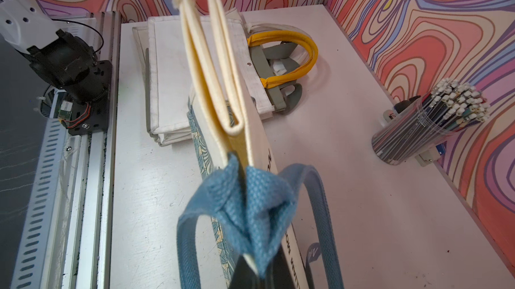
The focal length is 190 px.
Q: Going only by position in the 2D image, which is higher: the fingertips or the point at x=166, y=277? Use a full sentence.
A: In the 2D image, the fingertips appear higher than the point at x=166, y=277.
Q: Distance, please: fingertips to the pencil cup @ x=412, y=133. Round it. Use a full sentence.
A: The pencil cup @ x=412, y=133 is located 40 centimeters from the end effector's fingertips.
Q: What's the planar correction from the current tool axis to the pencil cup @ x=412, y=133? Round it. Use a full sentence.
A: To center the pencil cup @ x=412, y=133 on the tool axis, the gripper moves 28 centimeters right and 8 centimeters down.
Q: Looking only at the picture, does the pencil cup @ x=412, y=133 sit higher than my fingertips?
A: Yes.
